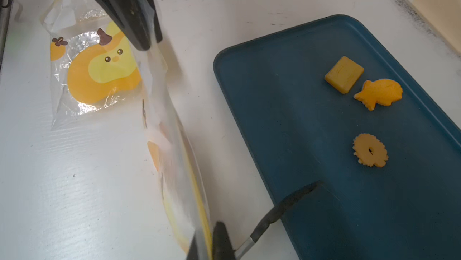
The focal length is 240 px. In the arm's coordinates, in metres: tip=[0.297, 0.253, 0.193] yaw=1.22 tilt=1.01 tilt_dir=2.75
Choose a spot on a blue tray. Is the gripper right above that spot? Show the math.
Blue tray: pixel (424, 226)
Going straight down, the gripper lands at: (197, 251)
Offset right in the image ≈ 0.250 m
Offset up in the image ≈ 0.025 m
Image right, in the arm's axes = (cos(yaw), sin(yaw)) = (cos(1.22), sin(1.22)) = (0.344, 0.939)
Image up, in the arm's axes = (-sin(yaw), cos(yaw)) = (-0.939, 0.344)
Move = offset right × image right + offset up × image up = 0.250 × (0.344, 0.939) + 0.025 × (-0.939, 0.344) = (0.063, 0.243) m
Target = tip + move = (0.297, 0.253) + (0.063, 0.243) = (0.360, 0.496) m
Distance to move = √(0.063² + 0.243²) = 0.251 m
Lined up (within 0.02 m)? 0.251 ≥ 0.02, so no
